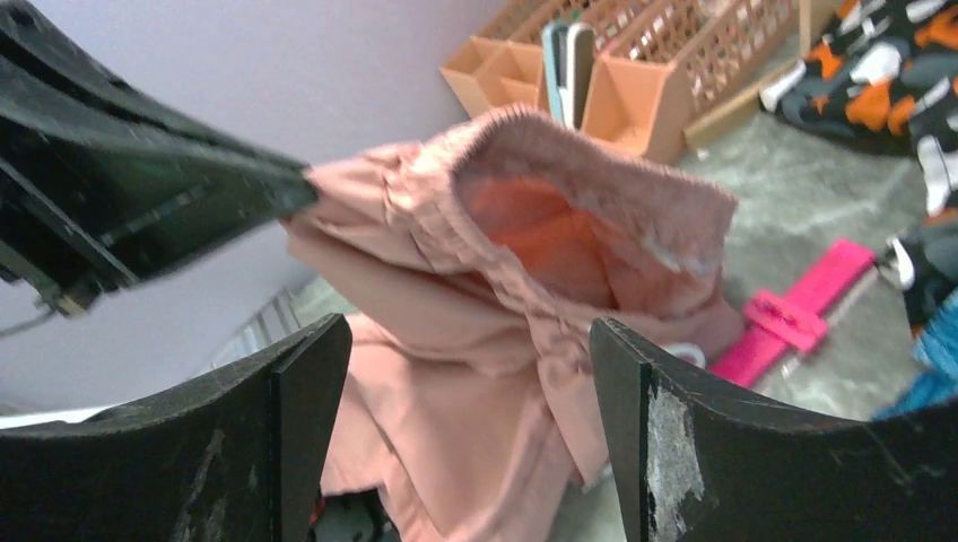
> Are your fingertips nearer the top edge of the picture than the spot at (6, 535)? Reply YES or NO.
YES.
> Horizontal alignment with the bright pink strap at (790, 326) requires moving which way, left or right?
Right.
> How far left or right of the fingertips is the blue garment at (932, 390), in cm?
Right 23.6 cm.
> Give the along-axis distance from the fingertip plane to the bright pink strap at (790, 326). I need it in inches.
4.1 in.
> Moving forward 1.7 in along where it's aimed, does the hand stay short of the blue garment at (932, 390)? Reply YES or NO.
NO.
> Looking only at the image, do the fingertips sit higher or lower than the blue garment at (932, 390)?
Higher.
